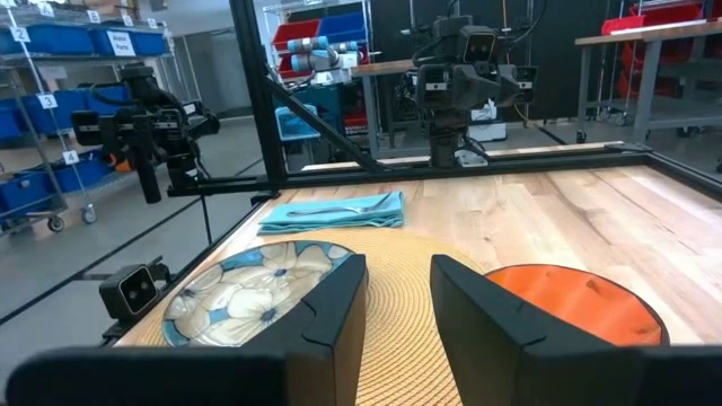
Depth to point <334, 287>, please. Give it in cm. 8.0 cm
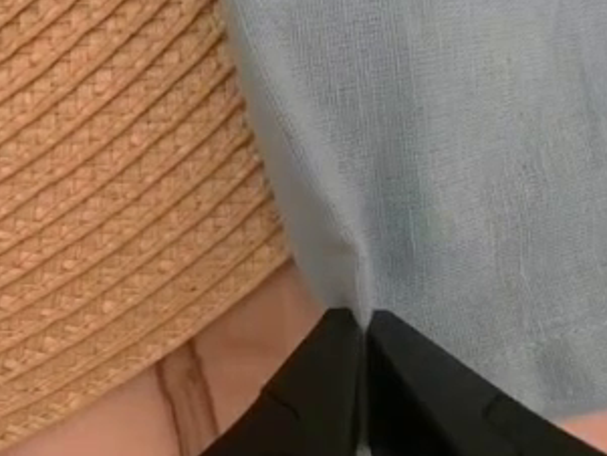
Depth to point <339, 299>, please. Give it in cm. 12.3 cm
